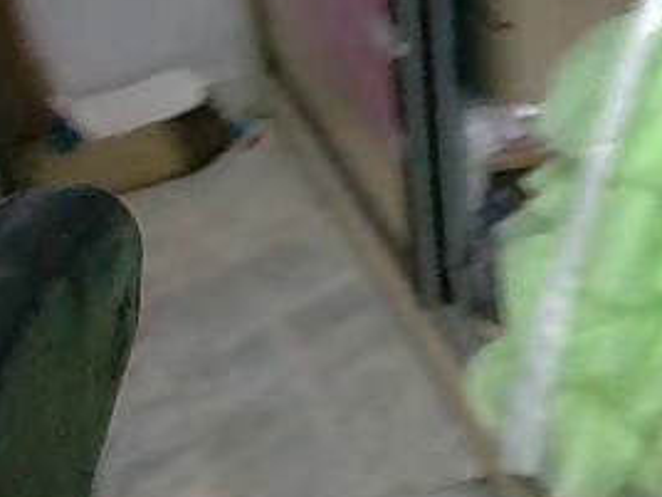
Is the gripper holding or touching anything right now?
Nothing that can be clearly seen
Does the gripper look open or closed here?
Can't tell for sure from this view
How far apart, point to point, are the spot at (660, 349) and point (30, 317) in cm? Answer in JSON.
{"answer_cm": 77.8}
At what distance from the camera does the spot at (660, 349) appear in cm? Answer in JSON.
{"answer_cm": 79.4}
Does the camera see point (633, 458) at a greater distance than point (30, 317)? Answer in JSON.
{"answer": true}
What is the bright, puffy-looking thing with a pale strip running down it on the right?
Light green, fabric-like material
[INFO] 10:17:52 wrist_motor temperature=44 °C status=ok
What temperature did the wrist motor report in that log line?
The wrist motor reported a temperature of 44 °C.
